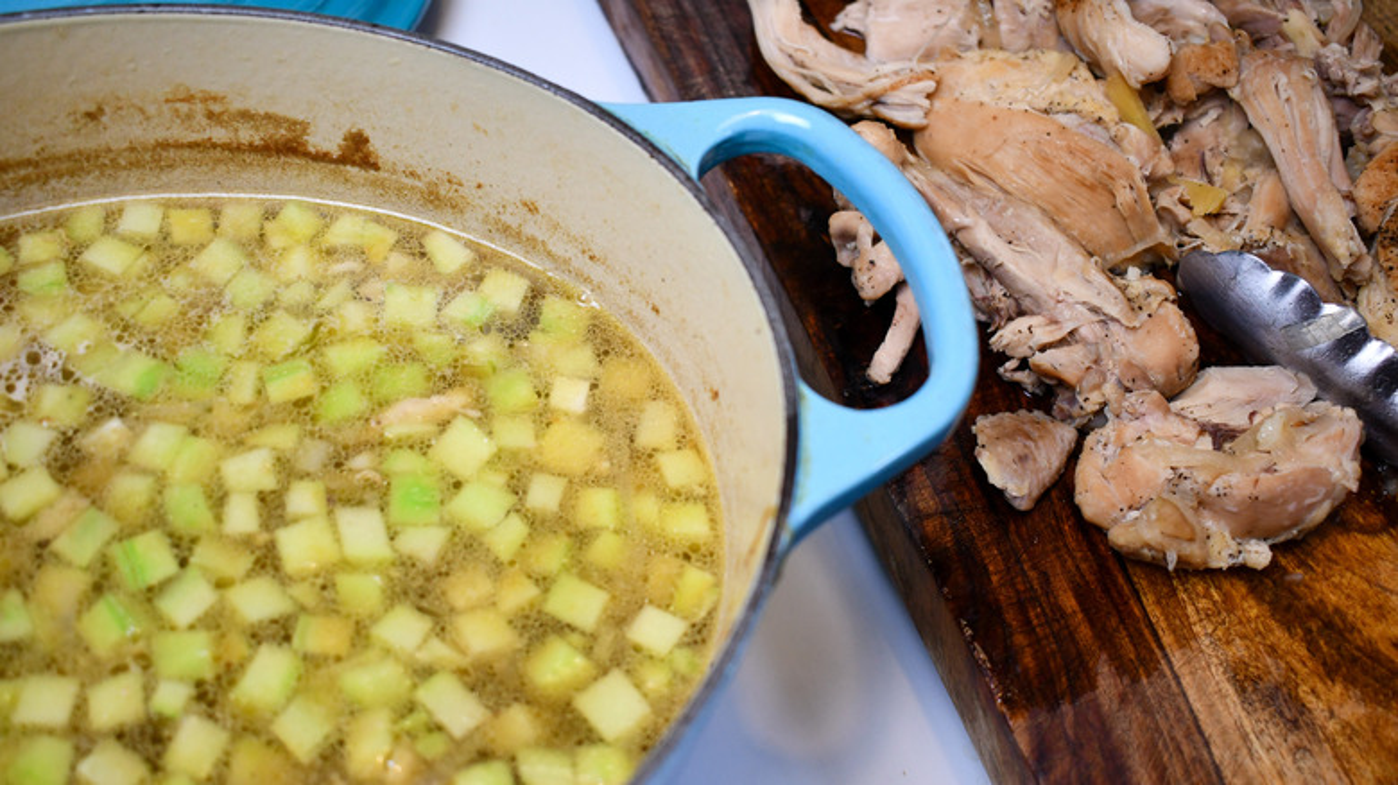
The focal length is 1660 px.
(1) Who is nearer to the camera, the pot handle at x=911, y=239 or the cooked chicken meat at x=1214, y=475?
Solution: The pot handle.
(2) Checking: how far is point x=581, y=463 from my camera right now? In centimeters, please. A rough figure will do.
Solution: 49 cm.
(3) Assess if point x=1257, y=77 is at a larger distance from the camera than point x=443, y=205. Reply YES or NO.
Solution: YES.
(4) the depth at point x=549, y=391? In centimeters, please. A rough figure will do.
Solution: 50 cm.
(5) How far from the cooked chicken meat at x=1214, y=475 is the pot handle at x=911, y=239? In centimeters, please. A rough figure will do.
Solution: 16 cm.
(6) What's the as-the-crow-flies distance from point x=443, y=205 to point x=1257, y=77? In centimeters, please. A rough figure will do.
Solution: 31 cm.
